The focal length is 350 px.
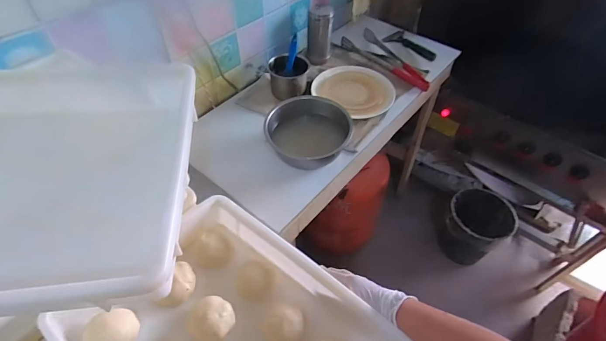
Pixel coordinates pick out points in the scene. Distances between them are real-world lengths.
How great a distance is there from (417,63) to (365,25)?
24.2 centimetres

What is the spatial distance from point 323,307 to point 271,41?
0.788m

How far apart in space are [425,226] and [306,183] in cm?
101.1

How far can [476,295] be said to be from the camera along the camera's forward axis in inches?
59.16

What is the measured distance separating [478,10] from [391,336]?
48.34 inches

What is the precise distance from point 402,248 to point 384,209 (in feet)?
0.635

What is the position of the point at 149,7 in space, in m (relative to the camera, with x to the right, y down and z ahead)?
(-0.309, -0.328, 0.708)

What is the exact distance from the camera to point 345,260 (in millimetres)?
1392

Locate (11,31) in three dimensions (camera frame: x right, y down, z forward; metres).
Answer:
(-0.463, -0.220, 0.557)

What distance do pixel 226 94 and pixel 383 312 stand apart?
2.453 ft

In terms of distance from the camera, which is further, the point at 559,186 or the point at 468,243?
the point at 468,243

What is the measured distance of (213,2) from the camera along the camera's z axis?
0.809m

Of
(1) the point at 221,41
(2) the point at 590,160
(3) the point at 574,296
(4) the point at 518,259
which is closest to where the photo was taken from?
(1) the point at 221,41

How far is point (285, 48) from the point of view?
1.086m

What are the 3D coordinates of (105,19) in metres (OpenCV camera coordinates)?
(-0.371, -0.283, 0.656)

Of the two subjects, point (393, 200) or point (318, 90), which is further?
point (393, 200)

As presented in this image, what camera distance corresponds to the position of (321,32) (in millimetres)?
1057

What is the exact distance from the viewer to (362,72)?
1.066 metres

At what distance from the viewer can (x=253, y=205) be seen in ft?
2.851

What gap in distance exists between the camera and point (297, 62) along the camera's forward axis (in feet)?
3.425

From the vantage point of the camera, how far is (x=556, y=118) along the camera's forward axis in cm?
117.4

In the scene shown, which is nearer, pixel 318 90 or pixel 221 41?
pixel 221 41

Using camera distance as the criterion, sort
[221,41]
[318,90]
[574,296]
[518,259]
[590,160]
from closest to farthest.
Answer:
1. [221,41]
2. [318,90]
3. [590,160]
4. [574,296]
5. [518,259]
